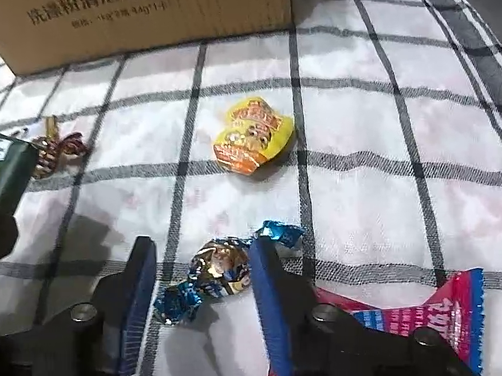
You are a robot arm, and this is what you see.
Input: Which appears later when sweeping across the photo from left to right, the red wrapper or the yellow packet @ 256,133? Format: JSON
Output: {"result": "the red wrapper"}
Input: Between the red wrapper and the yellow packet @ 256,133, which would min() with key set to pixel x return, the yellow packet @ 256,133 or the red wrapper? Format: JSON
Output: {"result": "the yellow packet"}
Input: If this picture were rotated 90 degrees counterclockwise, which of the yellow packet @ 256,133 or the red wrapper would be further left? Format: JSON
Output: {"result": "the yellow packet"}
